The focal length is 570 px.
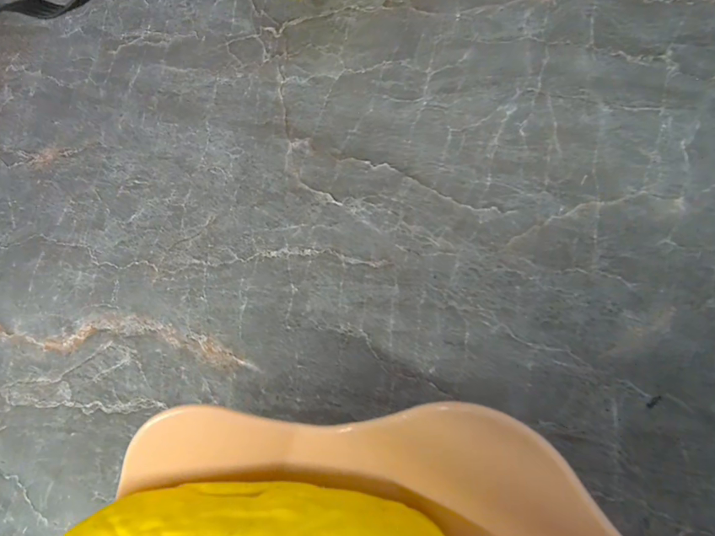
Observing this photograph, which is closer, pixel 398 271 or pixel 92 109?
pixel 398 271

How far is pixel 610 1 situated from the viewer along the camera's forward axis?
0.266 m

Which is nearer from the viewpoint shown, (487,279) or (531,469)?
(531,469)

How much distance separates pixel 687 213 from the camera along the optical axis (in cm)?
23.4

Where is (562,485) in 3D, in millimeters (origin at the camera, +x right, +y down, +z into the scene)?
(48, 50, 155)

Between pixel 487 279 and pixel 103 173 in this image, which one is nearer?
pixel 487 279

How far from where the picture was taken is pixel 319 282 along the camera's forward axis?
252 millimetres

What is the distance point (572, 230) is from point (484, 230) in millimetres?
31

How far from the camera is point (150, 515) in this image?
6.30 inches

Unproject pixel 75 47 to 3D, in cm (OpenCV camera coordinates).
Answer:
(-18.0, -13.3, 33.2)

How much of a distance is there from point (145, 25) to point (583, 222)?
0.257 meters

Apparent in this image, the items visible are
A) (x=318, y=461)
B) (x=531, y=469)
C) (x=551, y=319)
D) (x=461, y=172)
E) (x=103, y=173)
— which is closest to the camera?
(x=531, y=469)

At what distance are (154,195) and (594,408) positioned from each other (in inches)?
8.36

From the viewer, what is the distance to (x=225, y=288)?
260 mm

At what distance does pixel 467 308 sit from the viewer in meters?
0.237

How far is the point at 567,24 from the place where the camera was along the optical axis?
266 millimetres

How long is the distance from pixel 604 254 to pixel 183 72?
0.222m

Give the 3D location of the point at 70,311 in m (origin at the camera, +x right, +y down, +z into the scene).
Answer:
(-0.150, 0.021, 0.273)

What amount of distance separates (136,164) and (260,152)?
74mm

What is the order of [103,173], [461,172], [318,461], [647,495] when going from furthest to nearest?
[103,173] > [461,172] > [647,495] > [318,461]

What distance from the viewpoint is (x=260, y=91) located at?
0.290 meters

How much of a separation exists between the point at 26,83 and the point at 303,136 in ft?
0.667

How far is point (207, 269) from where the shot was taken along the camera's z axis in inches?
10.42
